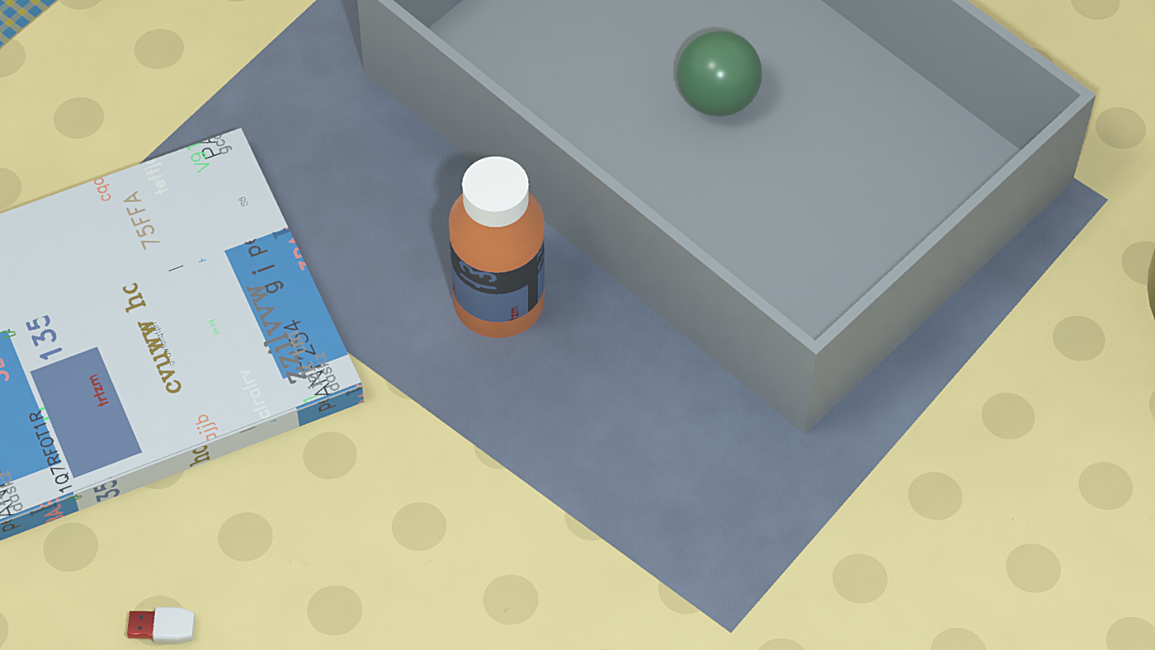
Report the depth value at the bottle seen at (497, 250).
(A) 4.5 ft
(B) 18.0 ft
(C) 2.3 ft
(D) 9.0 ft
Answer: A
How much distance separates the camera from the ball seen at (718, 73)?
(A) 2.9 ft
(B) 4.8 ft
Answer: B
Tell me how far it is between the bottle seen at (497, 250) and the ball seen at (718, 73).
(A) 0.3 ft
(B) 0.5 ft
(C) 0.2 ft
Answer: B
For this image, determine the depth of the plug seen at (162, 625).
(A) 4.4 ft
(B) 1.5 ft
(C) 2.5 ft
(D) 7.7 ft
Answer: A
What's the distance from my viewpoint to the point at (846, 369)?
(A) 4.6 ft
(B) 2.5 ft
(C) 8.4 ft
Answer: A
Does the point at (468, 146) lie beyond 3 ft of the camera?
(A) No
(B) Yes
Answer: B
So how far away from us is the point at (619, 120) in this picture?
(A) 10.6 ft
(B) 48.6 ft
(C) 22.6 ft
(D) 4.9 ft
Answer: D
